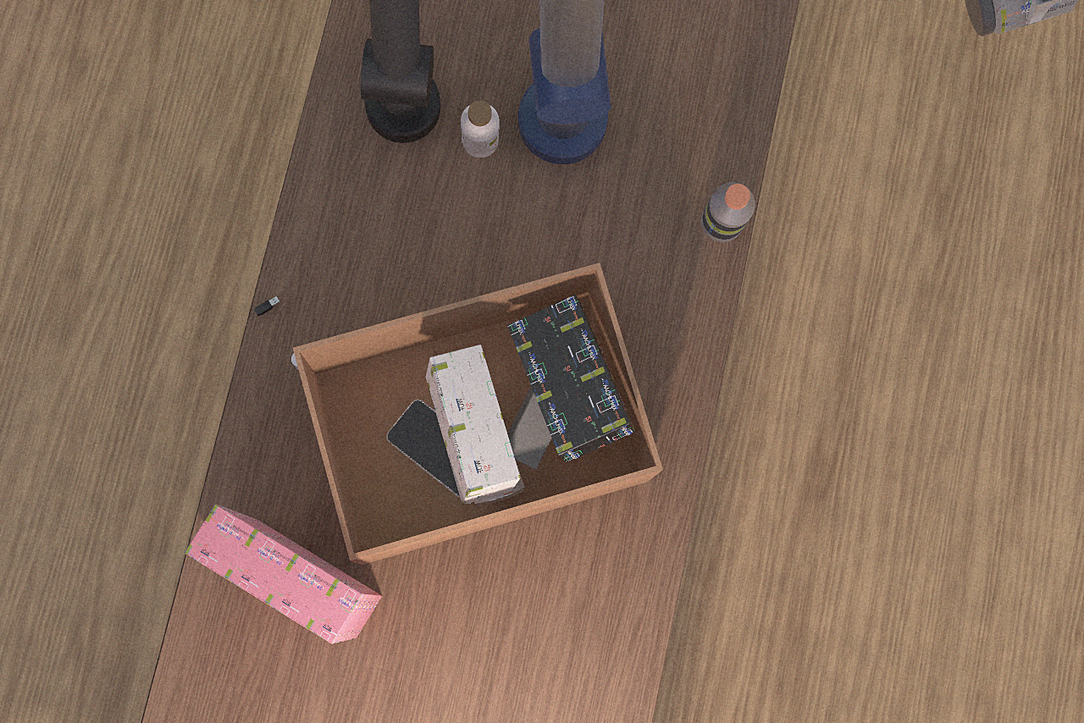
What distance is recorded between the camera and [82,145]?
9.094 feet

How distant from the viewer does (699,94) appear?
6.407ft

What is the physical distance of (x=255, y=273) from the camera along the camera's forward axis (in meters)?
2.74

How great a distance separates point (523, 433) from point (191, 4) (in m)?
1.51

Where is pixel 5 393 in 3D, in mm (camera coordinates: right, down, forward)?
(-1002, 59, 2686)

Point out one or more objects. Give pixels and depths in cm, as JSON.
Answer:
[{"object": "box", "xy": [472, 424], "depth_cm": 165.6}]

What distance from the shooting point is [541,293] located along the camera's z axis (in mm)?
1779

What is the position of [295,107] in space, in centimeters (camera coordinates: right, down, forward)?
(-48.1, -49.4, 280.1)

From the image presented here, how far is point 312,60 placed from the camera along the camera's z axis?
2.82 m

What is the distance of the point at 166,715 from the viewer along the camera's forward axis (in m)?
1.79

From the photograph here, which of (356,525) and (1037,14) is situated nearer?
(1037,14)

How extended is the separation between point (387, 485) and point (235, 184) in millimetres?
1121

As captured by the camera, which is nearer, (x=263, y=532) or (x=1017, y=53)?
(x=263, y=532)

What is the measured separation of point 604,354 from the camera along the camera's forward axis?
1.88 m

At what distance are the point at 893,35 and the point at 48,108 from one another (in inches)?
65.54

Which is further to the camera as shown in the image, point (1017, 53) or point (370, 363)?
point (1017, 53)

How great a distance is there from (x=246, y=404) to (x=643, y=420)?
526 millimetres

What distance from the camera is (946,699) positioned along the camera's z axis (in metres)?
2.66
